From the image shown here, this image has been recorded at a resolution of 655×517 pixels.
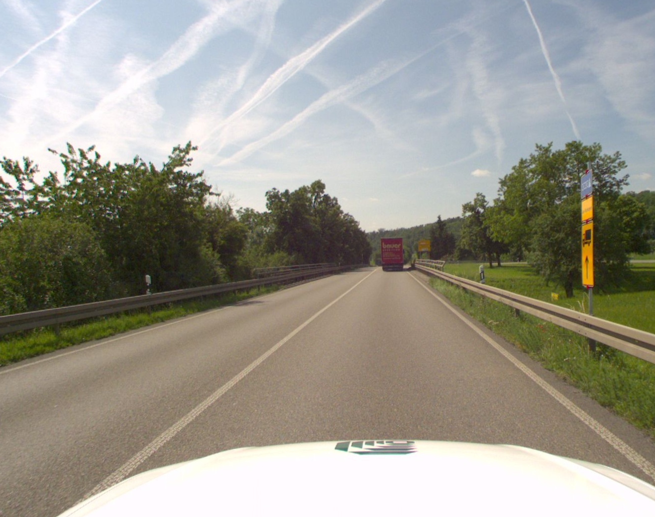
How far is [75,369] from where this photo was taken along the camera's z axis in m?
7.68

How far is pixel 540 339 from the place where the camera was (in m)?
7.52

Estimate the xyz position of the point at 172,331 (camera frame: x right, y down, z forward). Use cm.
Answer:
(-357, 168, 1172)

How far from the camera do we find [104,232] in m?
18.9

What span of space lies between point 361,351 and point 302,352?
3.21ft

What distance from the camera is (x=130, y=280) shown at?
19.7 metres

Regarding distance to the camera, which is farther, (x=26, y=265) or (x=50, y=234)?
(x=50, y=234)

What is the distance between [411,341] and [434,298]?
30.9 ft

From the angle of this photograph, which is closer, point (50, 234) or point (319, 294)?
point (50, 234)

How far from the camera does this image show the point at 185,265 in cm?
2190

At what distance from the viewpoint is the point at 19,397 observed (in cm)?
613

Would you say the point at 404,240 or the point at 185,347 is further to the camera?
the point at 404,240

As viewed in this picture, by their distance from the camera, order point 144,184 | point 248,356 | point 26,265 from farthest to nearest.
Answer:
point 144,184, point 26,265, point 248,356

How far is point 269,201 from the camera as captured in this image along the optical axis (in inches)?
2390

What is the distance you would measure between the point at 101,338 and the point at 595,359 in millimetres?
9784

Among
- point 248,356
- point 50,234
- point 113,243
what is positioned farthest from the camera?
point 113,243

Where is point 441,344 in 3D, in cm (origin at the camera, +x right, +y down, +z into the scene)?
(201, 148, 834)

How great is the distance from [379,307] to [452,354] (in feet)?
25.1

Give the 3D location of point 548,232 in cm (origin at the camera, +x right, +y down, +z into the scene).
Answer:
(1556, -182, 3299)

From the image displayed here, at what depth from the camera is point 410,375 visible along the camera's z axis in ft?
20.3

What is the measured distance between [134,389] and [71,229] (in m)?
13.2

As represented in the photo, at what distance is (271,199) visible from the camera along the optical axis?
6105cm

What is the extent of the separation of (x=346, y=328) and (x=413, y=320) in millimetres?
1932
